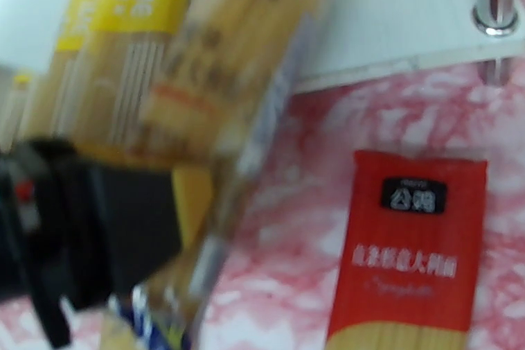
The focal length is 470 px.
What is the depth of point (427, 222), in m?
0.250
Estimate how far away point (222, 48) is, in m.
0.219
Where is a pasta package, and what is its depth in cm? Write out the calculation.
Position in the image: (214, 106)
Endpoints: (154, 84), (275, 131)
Apparent span = √((275 − 154)² + (131 − 84)²) = 130 px
Real span ≈ 6.5 cm
Distance = focal length × real span / apparent span = 470 × 6.5 / 130 = 23.5 cm
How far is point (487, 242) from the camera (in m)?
0.255
